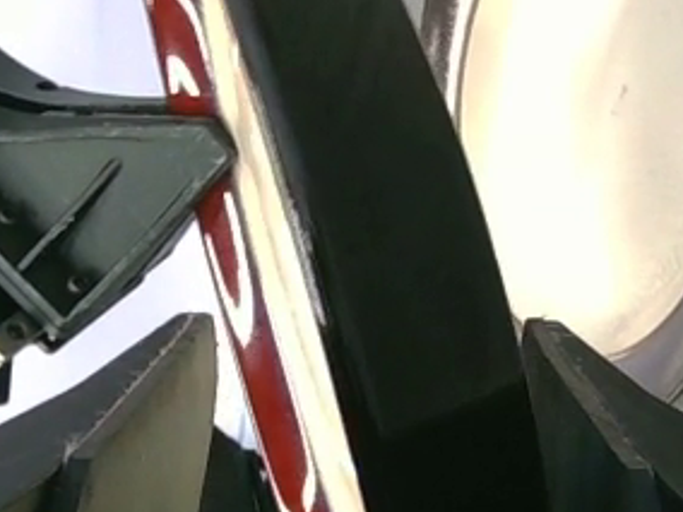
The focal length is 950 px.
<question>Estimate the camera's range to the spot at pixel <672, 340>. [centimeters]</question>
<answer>26.5 cm</answer>
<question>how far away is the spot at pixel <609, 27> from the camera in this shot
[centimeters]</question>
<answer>31.5 cm</answer>
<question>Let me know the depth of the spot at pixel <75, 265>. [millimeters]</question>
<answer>289 mm</answer>
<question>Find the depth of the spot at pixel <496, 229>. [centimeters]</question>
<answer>39.7 cm</answer>
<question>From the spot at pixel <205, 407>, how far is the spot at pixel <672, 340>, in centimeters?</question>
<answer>16.9 cm</answer>
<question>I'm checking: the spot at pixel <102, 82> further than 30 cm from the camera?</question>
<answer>Yes</answer>
